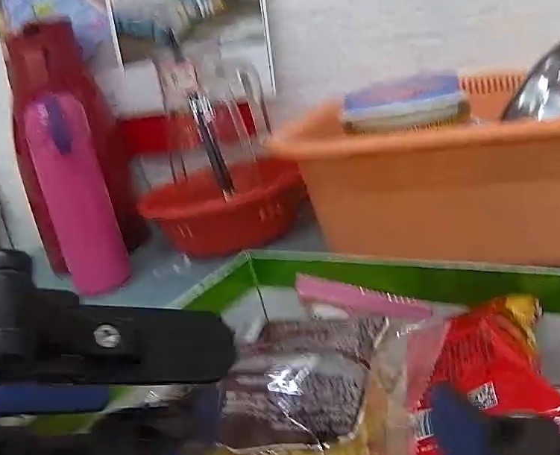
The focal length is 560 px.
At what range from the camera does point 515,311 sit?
221 mm

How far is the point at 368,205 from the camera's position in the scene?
0.375m

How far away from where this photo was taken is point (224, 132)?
58.1 centimetres

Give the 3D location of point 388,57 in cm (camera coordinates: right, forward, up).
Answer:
(11.3, 56.6, 18.3)

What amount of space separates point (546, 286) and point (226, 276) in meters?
0.177

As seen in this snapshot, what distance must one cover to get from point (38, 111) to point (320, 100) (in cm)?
30.1

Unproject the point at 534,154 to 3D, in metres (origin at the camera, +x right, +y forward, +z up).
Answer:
(0.152, 0.308, 0.045)

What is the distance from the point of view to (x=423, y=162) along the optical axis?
337 mm

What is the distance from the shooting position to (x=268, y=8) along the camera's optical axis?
581mm

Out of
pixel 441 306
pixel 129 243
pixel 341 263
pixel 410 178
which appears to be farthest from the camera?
pixel 129 243

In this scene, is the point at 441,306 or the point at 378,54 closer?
the point at 441,306

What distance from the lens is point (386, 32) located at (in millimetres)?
556

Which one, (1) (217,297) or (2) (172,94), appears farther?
(2) (172,94)

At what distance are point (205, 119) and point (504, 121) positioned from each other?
1.115 ft

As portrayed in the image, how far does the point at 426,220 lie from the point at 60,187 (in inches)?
13.17

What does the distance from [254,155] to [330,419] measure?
17.98 inches

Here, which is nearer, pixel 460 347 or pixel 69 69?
pixel 460 347

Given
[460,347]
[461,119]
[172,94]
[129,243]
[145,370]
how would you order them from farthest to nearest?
[129,243] → [172,94] → [461,119] → [460,347] → [145,370]

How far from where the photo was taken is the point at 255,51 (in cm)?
57.6

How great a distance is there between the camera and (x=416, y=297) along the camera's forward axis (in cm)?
27.5

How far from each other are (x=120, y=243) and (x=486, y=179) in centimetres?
35.9

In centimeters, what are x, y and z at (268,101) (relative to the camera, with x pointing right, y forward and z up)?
(-1.3, 58.3, 13.5)

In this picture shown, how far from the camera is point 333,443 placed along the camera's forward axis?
0.532 ft
